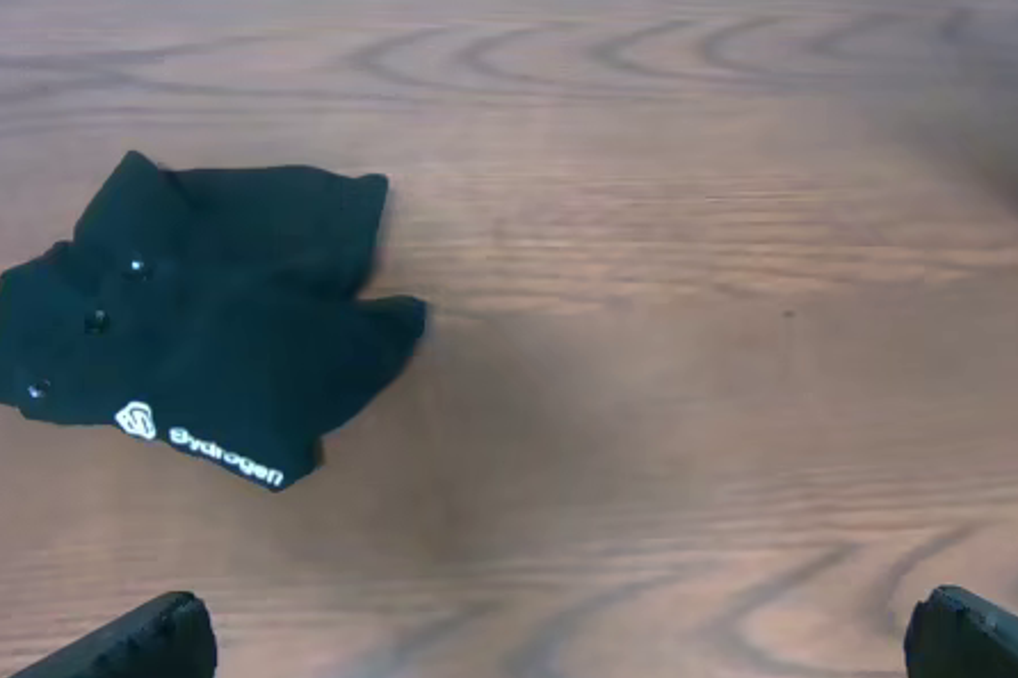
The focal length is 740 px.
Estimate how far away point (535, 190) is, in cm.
55.1
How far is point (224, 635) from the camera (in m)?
0.398
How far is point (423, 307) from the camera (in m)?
0.451
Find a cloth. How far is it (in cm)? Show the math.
Pixel: (186, 332)
Opposite edges: (48, 251), (407, 357)
Size in the image = √((407 - 48)² + (357 - 251)²) = 374 px
Physical size ≈ 21.3 cm
Distance from the camera = focal length · physical size / size in the image = 740 · 21.3 / 374 = 42.1 cm
